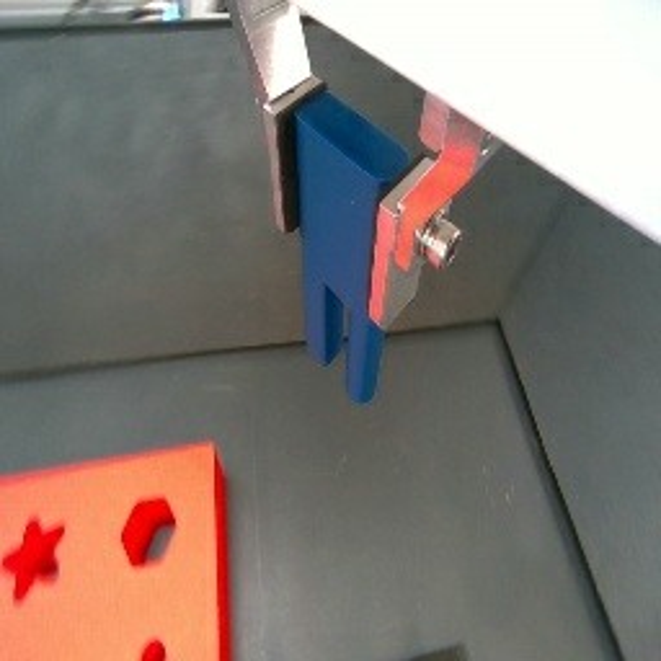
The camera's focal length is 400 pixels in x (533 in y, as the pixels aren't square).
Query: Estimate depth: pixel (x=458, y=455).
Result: ~0.350 m
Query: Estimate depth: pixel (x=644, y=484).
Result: ~0.294 m
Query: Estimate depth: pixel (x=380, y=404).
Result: ~0.368 m
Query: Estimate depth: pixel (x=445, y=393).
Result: ~0.376 m
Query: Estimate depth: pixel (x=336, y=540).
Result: ~0.314 m
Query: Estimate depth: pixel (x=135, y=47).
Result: ~0.324 m
